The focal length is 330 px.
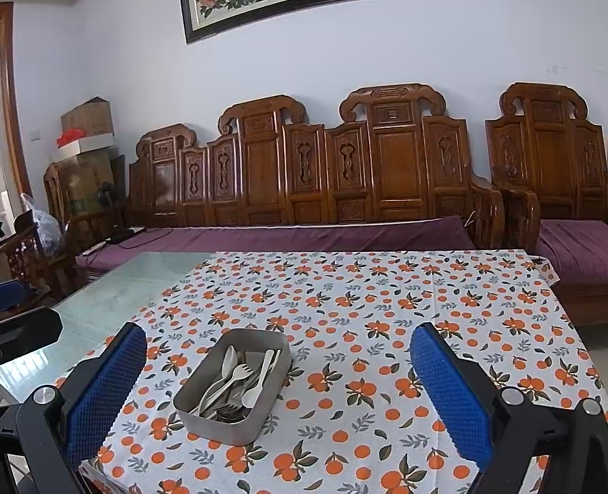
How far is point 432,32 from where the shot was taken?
1256 millimetres

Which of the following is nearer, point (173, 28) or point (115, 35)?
point (173, 28)

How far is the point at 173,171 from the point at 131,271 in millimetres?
1071

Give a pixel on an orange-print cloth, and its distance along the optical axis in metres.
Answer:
(386, 303), 0.685 metres

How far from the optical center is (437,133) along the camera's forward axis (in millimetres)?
1385

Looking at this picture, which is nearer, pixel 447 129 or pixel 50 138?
pixel 447 129

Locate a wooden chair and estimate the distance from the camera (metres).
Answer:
[10,261], 0.956 metres

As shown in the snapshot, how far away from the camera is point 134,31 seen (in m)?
1.695

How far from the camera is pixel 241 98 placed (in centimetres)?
169.1

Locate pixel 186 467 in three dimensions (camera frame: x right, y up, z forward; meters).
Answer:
(-0.151, -0.300, 0.345)

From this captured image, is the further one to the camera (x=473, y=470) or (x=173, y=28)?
(x=173, y=28)

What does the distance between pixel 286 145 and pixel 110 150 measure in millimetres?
1432

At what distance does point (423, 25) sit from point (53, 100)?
8.500 ft

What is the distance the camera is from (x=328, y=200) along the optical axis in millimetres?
1611

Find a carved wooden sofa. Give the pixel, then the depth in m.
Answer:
(318, 187), 1.623 m

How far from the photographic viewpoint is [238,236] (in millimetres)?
1578

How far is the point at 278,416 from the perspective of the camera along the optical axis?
0.434 m

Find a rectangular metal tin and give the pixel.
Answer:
(222, 420)

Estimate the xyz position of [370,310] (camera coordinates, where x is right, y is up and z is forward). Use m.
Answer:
(0.141, -0.133, 0.669)

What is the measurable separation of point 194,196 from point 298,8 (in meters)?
1.260

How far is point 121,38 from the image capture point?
1741 mm

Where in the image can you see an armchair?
[566, 197]
